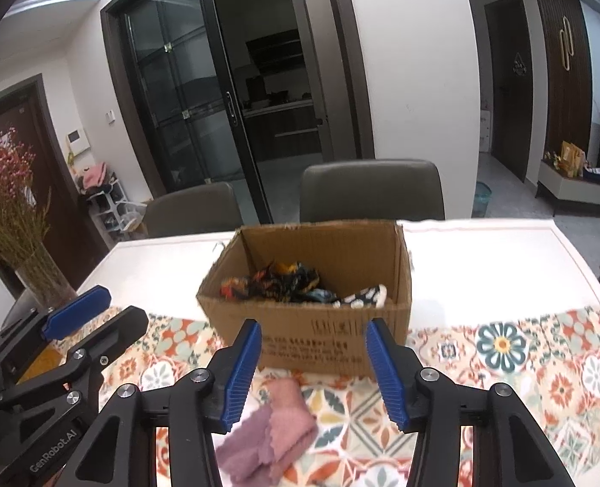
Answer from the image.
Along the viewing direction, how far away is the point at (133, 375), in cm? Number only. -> 36.8
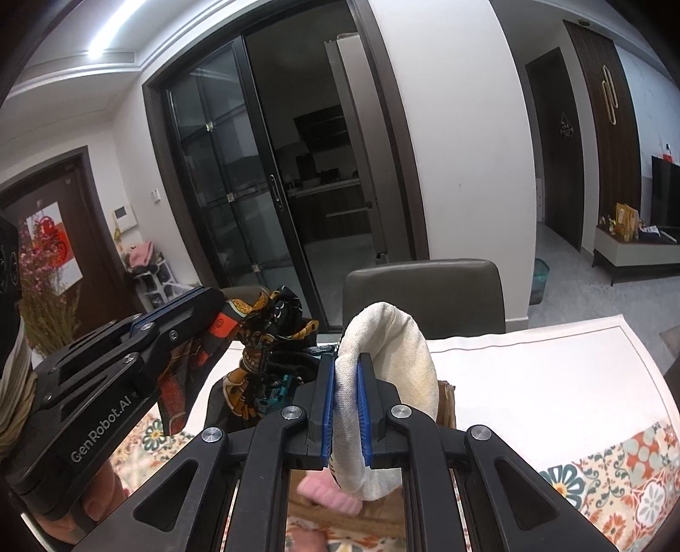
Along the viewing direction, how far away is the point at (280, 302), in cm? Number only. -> 16.3
